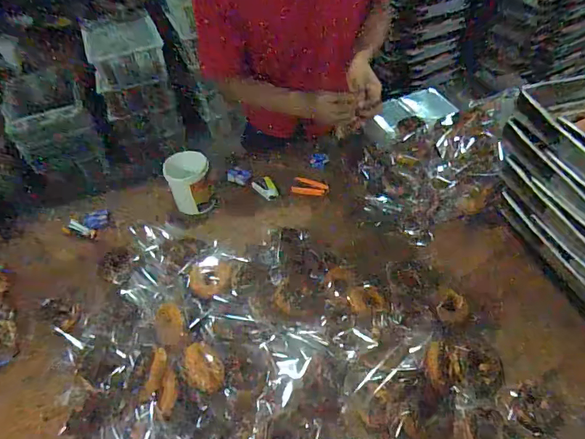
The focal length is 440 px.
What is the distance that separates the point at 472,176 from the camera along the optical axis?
0.986 m

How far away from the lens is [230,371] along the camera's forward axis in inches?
31.88

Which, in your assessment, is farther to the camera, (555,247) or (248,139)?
(248,139)

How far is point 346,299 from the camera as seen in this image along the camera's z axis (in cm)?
87.3

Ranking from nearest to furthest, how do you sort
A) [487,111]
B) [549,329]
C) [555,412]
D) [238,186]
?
[555,412]
[549,329]
[487,111]
[238,186]

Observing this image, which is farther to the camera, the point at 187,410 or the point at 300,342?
the point at 300,342

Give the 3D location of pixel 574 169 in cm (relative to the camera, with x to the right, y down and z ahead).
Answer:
(51.0, -9.1, 76.0)

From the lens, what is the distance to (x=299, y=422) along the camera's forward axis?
74.6 cm

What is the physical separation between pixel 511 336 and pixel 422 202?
1.178 feet

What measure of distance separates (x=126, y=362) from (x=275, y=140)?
0.631m

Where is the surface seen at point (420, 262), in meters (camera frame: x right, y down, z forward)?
(0.281, 0.096, 0.949)

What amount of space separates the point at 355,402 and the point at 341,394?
2.9 centimetres

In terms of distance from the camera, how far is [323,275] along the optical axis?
0.918m

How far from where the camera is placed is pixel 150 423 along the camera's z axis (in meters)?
0.723

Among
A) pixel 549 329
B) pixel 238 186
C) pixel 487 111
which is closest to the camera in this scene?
pixel 549 329

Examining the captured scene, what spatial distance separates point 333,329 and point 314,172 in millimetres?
479

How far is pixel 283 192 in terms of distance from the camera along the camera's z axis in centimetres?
115.9

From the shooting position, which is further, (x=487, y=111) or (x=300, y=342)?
(x=487, y=111)

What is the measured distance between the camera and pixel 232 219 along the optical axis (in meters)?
1.069

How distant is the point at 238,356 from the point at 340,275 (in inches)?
10.30

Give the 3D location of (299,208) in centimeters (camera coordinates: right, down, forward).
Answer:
(1.9, -2.7, 109.5)

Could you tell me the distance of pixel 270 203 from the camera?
1125 mm

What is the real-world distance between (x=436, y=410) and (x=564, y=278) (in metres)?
0.364
